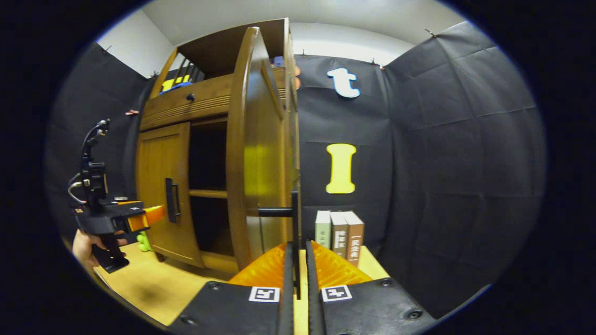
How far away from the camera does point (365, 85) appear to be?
100.3 centimetres

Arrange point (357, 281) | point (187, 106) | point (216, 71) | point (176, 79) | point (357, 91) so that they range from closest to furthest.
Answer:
1. point (357, 281)
2. point (187, 106)
3. point (176, 79)
4. point (216, 71)
5. point (357, 91)

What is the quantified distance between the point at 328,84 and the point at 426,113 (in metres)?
0.66

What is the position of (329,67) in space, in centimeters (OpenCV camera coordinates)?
(23.4, -81.9, 102.1)

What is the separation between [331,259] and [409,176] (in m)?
0.95

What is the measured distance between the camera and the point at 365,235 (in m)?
0.95

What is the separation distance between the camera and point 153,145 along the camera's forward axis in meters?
0.42

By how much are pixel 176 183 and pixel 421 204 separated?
3.498 feet

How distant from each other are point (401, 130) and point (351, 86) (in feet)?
1.54

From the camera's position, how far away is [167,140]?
1.348 feet

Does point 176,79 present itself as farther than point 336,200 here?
No

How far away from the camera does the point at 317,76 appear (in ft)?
3.30

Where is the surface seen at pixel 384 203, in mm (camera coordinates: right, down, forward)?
(546, 256, 949)

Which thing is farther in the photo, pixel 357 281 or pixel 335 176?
pixel 335 176

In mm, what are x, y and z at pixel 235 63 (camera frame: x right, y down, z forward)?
(-372, -703, 780)

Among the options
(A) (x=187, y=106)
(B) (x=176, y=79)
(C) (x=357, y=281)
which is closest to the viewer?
(C) (x=357, y=281)

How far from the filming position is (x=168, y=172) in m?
0.41

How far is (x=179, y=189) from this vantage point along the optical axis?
0.40 metres

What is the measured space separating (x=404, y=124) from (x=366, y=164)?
376 mm

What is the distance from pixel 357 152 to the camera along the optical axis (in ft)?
3.20

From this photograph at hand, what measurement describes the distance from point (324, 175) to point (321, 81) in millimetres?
716

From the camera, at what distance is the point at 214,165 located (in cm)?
70.1

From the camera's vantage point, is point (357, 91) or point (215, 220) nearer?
point (215, 220)
